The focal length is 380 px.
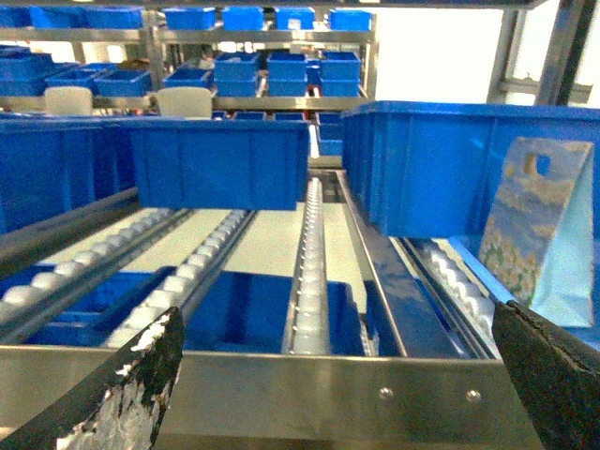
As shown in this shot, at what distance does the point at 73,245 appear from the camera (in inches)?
22.95

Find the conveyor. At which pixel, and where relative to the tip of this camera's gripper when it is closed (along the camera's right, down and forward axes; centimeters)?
(309, 254), offset (-0.8, 0.8, 41.1)

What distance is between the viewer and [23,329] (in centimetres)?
36.2

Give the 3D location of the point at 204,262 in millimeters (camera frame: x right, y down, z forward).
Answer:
(-135, 41, 485)

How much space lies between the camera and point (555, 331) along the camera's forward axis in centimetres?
8.3

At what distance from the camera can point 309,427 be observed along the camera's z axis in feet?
0.792

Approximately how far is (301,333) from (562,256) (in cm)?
22.3

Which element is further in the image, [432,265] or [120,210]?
[120,210]

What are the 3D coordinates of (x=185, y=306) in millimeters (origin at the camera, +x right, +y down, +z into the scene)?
(-134, 81, 407)

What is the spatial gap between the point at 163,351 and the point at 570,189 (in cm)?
31.6

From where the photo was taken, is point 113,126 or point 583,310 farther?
point 113,126

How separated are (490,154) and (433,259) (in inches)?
5.87

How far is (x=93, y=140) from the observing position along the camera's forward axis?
0.671 m

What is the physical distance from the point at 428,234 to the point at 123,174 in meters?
0.625

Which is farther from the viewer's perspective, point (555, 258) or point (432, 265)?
point (432, 265)

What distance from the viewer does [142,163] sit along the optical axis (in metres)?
0.710

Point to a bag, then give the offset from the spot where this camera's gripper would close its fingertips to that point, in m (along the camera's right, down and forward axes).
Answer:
[539, 226], offset (0.187, -0.027, 0.218)

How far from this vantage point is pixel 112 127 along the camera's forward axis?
2.327 feet

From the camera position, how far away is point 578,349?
77mm
